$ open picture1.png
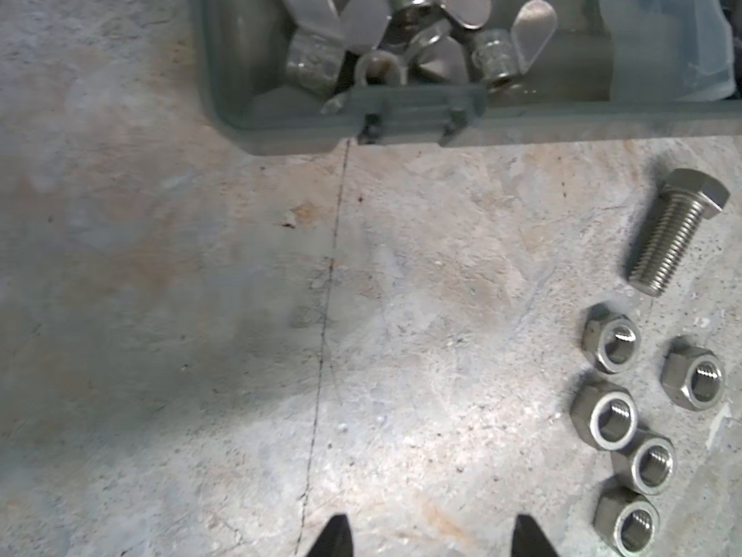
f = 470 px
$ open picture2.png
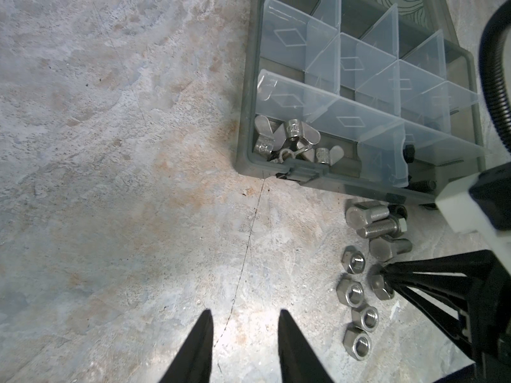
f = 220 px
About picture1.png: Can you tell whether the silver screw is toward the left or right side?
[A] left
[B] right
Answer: [B]
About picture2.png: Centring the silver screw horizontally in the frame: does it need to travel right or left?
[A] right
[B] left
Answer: [B]
